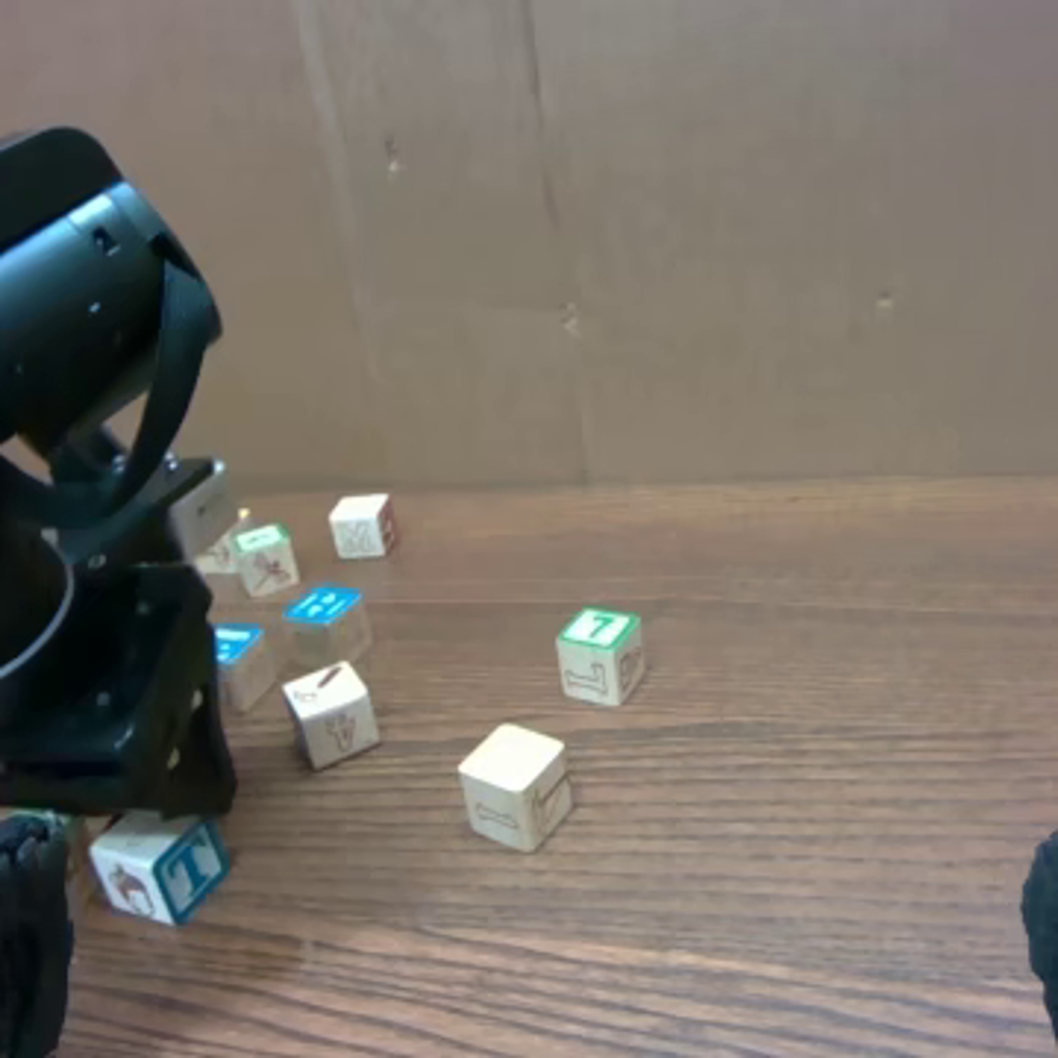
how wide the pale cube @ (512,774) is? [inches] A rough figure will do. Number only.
2
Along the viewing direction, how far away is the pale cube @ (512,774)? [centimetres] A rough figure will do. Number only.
34
